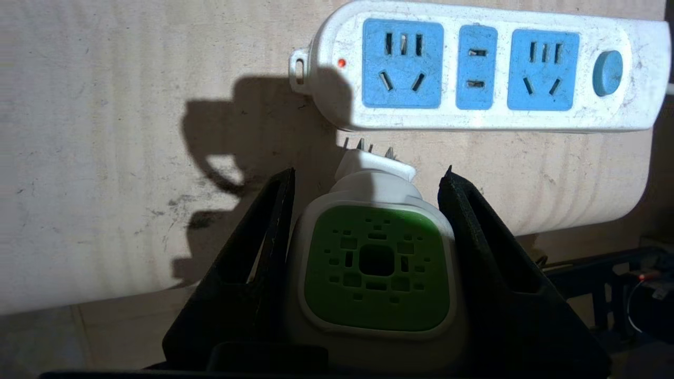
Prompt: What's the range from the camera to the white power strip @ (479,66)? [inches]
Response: About 6.5 in.

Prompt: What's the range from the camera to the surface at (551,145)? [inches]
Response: About 8.3 in.

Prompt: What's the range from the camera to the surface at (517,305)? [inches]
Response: About 2.8 in.

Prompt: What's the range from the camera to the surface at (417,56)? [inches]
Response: About 6.3 in.

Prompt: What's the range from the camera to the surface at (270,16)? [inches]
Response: About 6.8 in.

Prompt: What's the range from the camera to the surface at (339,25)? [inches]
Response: About 6.0 in.

